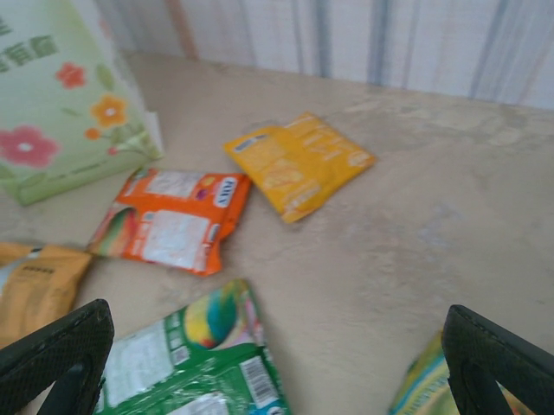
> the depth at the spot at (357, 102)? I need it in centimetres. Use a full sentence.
The camera is separated from the spot at (357, 102) by 48.4 centimetres.
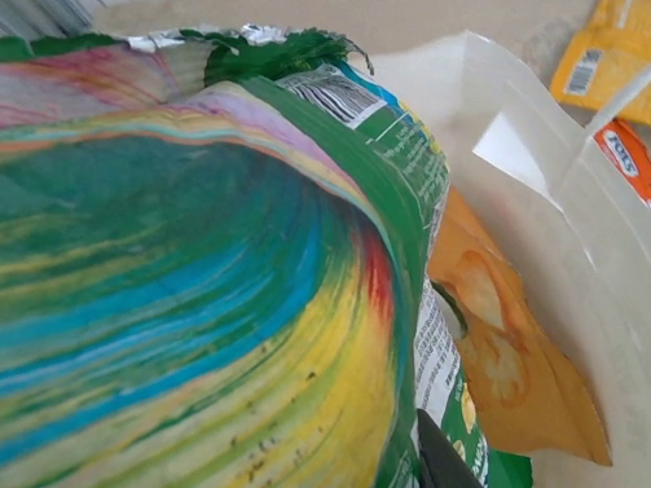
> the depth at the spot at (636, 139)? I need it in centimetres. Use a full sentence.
The camera is separated from the spot at (636, 139) by 41.0 centimetres.
